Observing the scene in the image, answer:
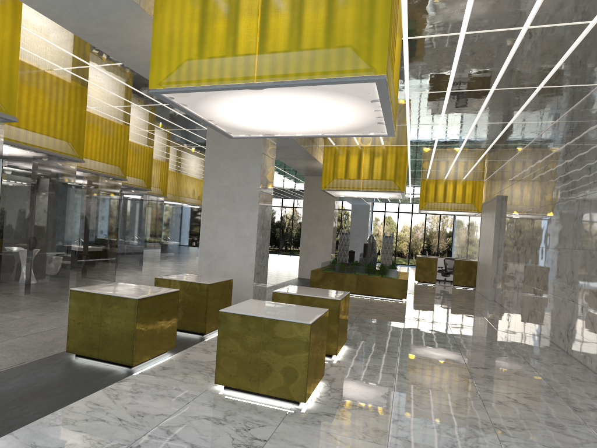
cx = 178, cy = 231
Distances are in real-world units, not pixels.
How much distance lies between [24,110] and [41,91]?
78 cm

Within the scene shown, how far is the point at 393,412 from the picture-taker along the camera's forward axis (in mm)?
6709

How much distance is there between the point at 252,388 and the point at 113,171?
40.6 feet

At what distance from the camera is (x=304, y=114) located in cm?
767

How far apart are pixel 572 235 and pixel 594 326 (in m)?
2.67

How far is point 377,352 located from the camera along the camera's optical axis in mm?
10217

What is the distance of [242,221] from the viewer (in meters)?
13.3

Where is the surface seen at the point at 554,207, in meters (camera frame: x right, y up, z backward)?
(10.10, 0.63, -13.33)

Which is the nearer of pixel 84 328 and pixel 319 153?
pixel 84 328

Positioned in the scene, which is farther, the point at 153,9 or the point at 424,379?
the point at 424,379

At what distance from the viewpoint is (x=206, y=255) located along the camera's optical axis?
13681 mm

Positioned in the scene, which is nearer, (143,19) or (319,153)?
(143,19)

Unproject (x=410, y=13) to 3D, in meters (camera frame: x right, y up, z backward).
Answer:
(3.68, 3.44, -7.83)

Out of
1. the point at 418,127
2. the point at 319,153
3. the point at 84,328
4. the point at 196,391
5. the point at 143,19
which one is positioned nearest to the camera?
the point at 196,391

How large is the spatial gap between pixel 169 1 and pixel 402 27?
4262mm

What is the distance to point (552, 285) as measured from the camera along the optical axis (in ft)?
42.7

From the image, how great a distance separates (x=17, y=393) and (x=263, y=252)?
8692 millimetres

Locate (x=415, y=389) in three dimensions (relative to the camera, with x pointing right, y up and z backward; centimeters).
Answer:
(371, -248, -778)

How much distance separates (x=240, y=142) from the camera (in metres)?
13.3

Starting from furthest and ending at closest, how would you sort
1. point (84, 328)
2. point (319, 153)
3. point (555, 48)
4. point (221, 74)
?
1. point (319, 153)
2. point (555, 48)
3. point (84, 328)
4. point (221, 74)

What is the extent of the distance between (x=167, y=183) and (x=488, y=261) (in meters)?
16.5

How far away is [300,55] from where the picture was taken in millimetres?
6037

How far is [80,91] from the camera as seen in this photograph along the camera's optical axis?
1337cm
